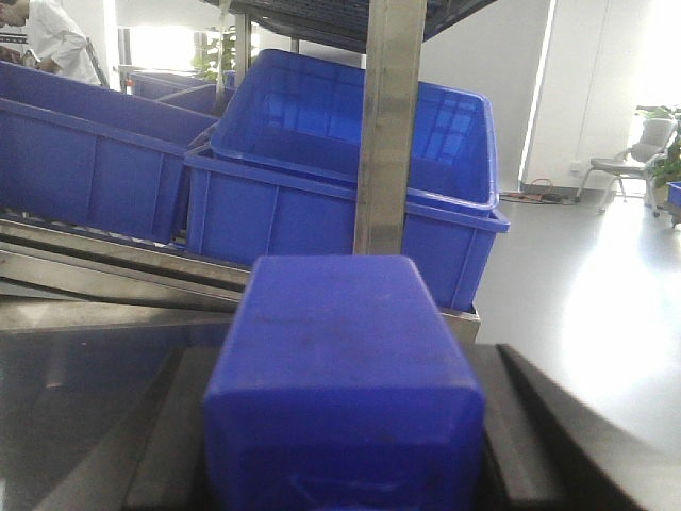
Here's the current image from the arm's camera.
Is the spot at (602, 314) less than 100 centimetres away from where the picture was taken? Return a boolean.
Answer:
false
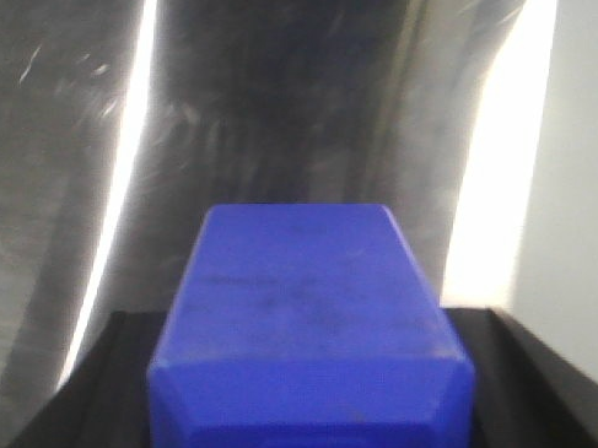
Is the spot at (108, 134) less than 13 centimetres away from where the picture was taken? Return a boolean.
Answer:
false
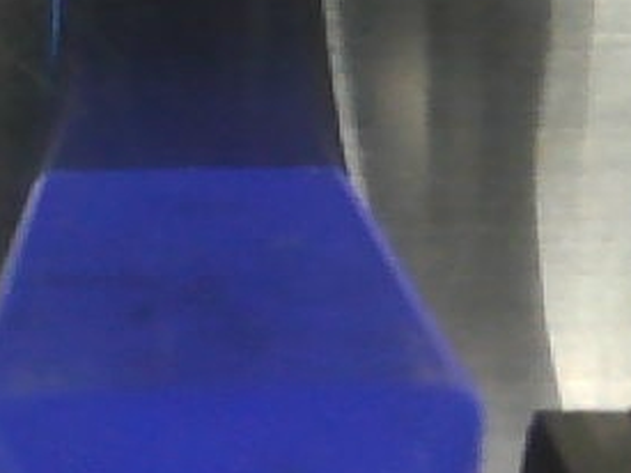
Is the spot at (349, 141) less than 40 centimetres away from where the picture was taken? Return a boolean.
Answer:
true
